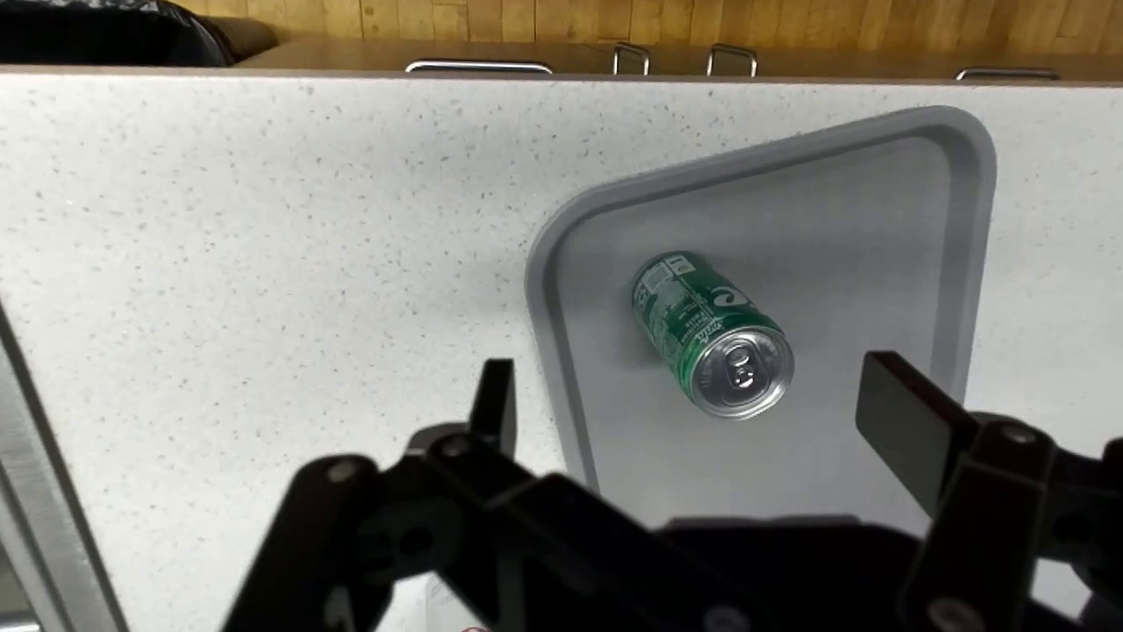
gripper aperture needed for the green can?
=> Around 0.054 meters, I'd say.
Which of the green can and the grey tray is at the greater distance from the camera?
=> It would be the grey tray.
